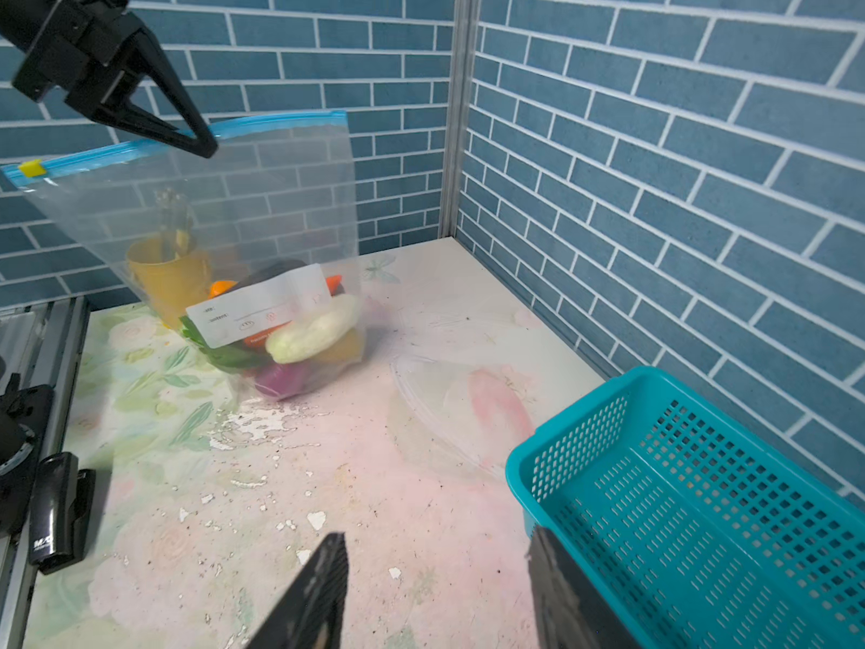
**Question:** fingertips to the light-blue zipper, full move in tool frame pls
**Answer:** left by 9.5 inches / up by 3.1 inches / forward by 9.5 inches

